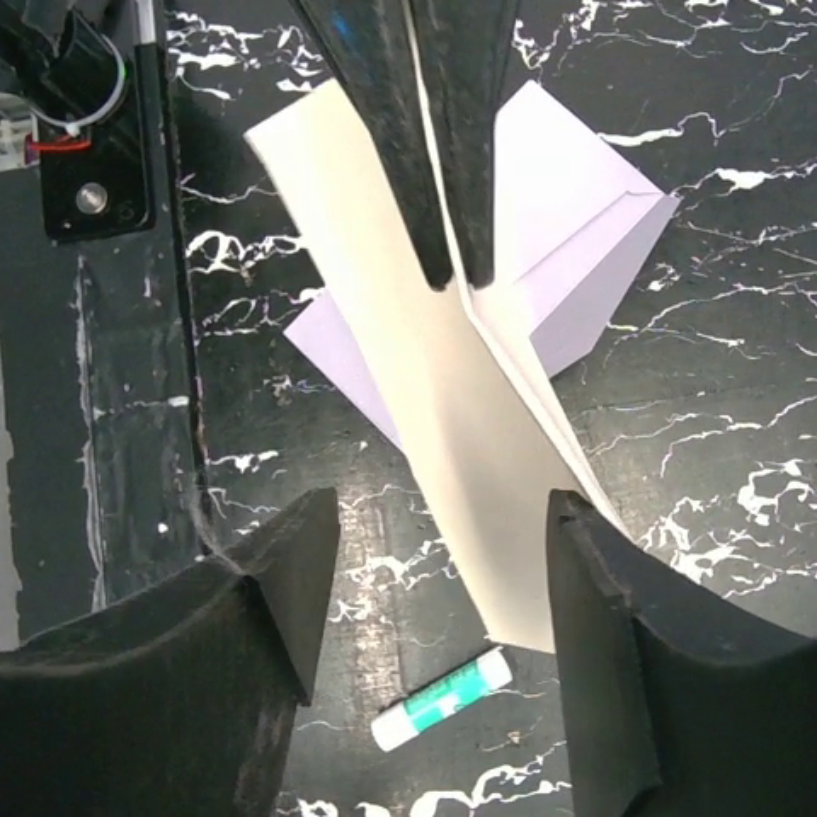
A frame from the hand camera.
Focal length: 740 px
The z-distance from the camera to the pale lavender paper envelope at <582, 211> is 445 mm.
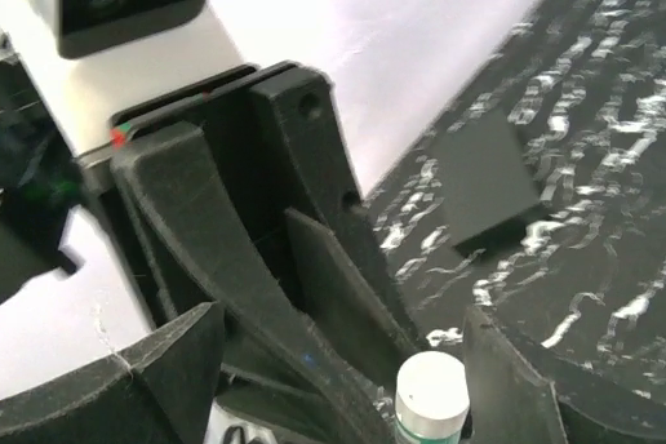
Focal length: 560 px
The z-distance from the camera to the glue stick at <430, 390> is 144 mm.
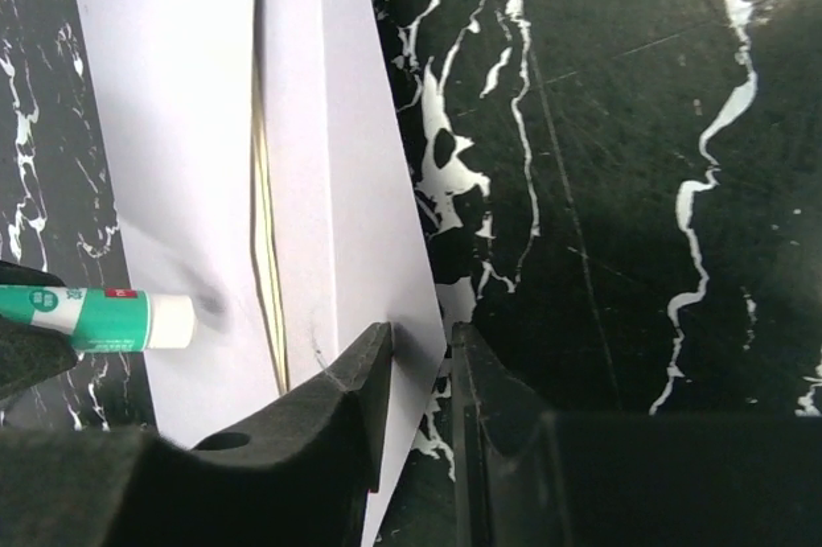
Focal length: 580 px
The z-distance from the camera to the green-and-white glue stick at <114, 320> is 169 mm.
